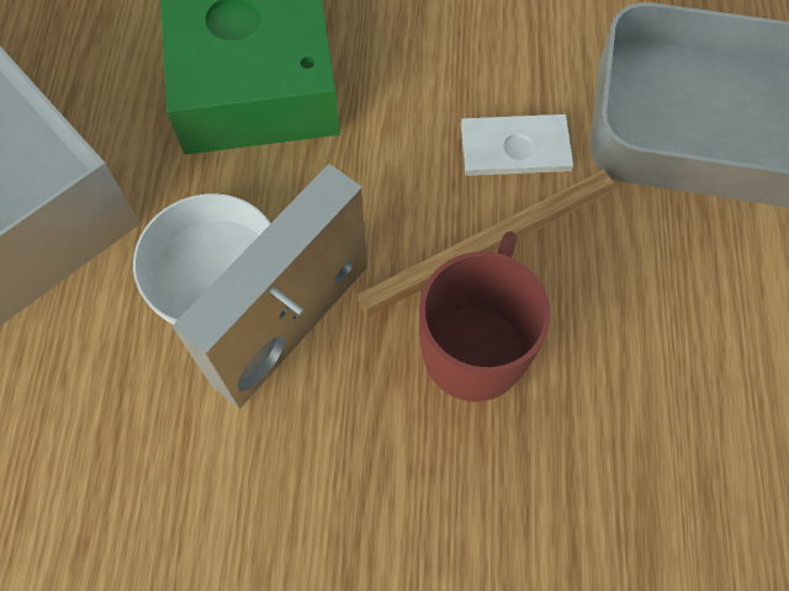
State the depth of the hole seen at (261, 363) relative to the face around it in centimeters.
0.7
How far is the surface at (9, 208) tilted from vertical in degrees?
90
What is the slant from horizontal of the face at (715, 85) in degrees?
0
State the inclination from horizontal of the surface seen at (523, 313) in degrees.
86
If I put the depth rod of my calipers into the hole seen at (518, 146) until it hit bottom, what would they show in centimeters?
0.5
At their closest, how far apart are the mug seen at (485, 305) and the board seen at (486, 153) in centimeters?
8.6
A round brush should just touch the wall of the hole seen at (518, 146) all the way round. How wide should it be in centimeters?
2.5
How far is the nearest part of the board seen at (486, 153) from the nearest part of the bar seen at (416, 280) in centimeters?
1.8
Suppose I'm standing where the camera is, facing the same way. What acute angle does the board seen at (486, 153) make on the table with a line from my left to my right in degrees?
3
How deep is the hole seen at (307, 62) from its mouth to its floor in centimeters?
0.6
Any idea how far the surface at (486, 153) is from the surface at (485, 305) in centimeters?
13.3
